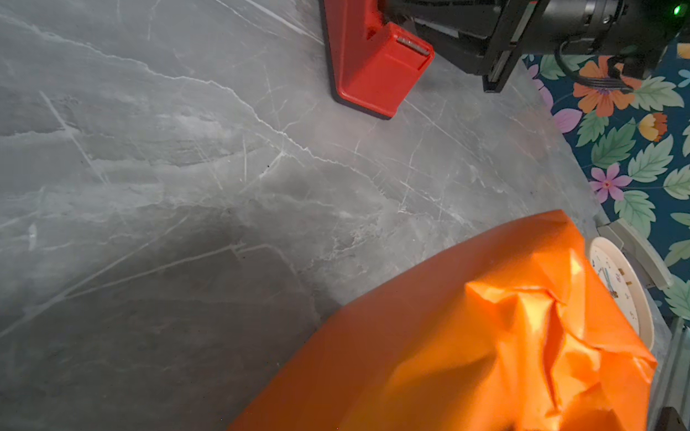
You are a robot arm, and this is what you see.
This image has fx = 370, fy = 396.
From the viewpoint of this photo, the point at (360, 260) is 10in away.
The point at (206, 366) lies at roughly 7in from the camera.
The point at (513, 395) lies at roughly 4in from the camera.
Compared with the point at (89, 69), the point at (475, 117) is farther from the lens by 9in.
Between the point at (244, 237) and the point at (473, 290), the lens is nearest to the point at (473, 290).
The actual distance between the point at (206, 366) and the point at (475, 117) is close to 15in.
A string stretched from the point at (244, 237) to the point at (513, 395) would measure 6in.
